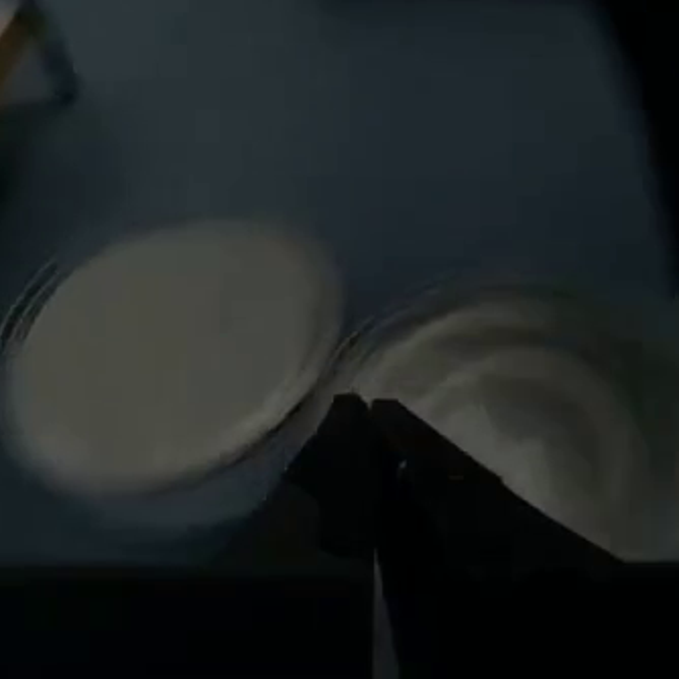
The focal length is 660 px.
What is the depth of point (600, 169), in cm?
22.0
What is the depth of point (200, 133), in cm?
26.6
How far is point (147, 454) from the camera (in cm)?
13.6
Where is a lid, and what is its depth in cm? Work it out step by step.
Pixel: (169, 356)
Opposite edges: (8, 408), (338, 298)
Span in pixels = √((338 - 8)² + (408 - 298)²) = 348 px
Real span ≈ 7.8 cm
Depth = focal length · real span / span in pixels = 660 · 7.8 / 348 = 14.8 cm
